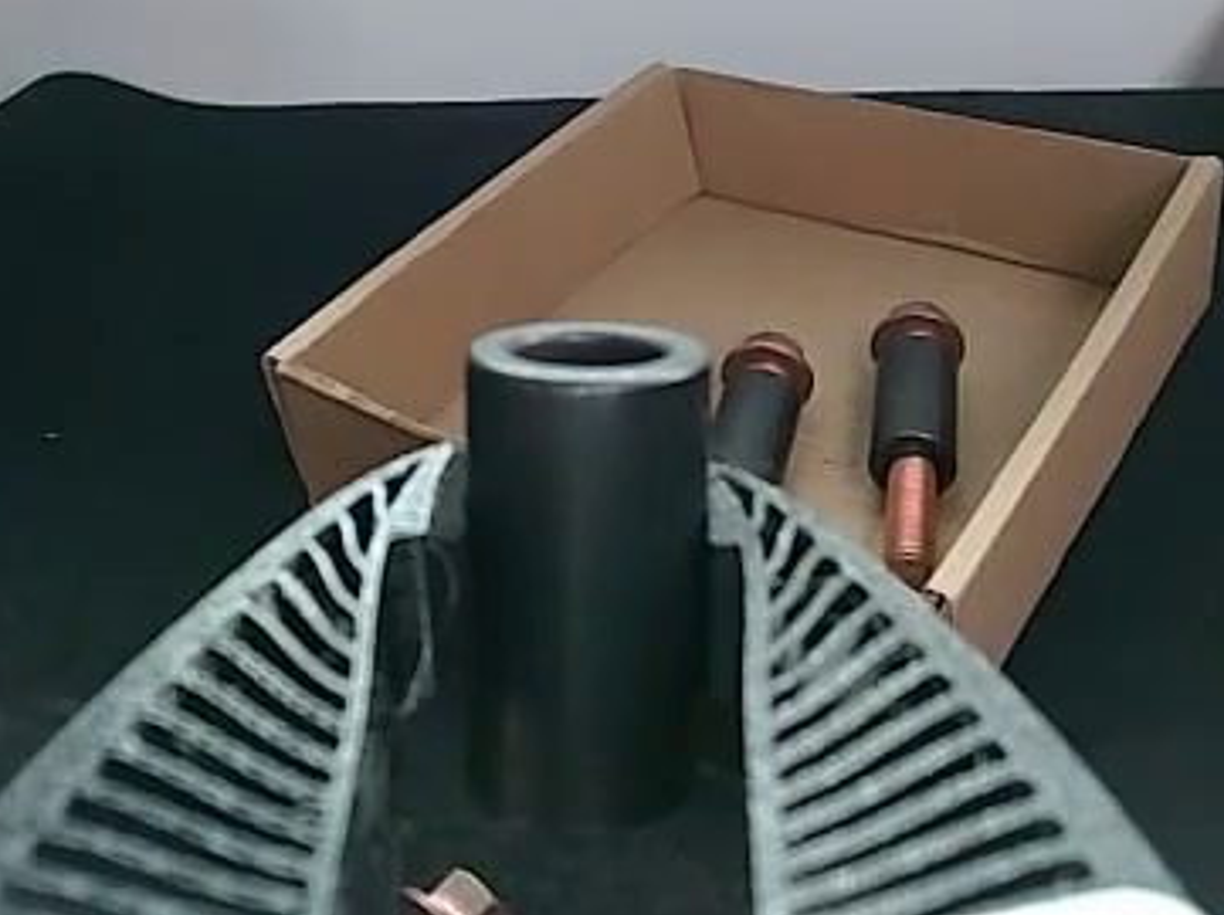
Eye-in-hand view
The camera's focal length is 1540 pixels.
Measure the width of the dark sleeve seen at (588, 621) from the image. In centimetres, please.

Approx. 1.9 centimetres.

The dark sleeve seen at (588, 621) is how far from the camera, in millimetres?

Approx. 118 millimetres.

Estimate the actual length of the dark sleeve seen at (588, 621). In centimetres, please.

Approx. 4.0 centimetres.

